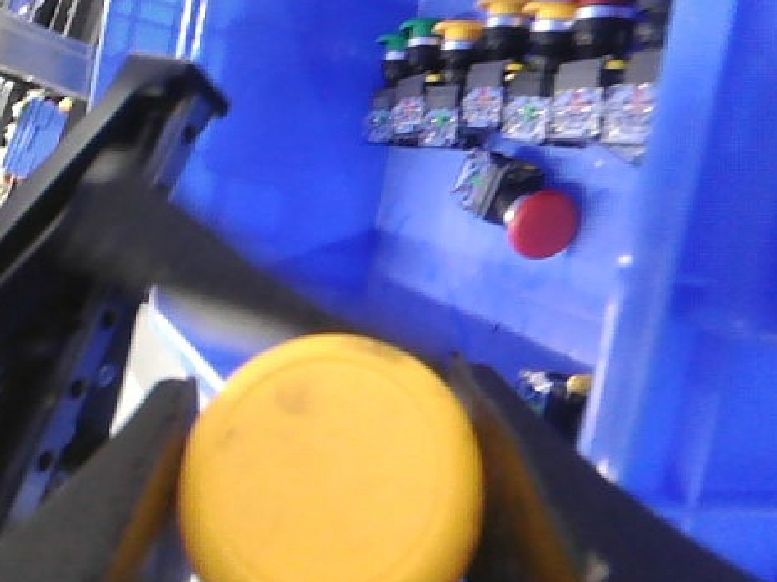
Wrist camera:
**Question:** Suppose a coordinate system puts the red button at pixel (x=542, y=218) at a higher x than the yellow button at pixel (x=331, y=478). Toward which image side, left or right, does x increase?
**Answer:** right

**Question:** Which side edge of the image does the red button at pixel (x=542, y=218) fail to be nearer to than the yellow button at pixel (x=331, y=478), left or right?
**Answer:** left

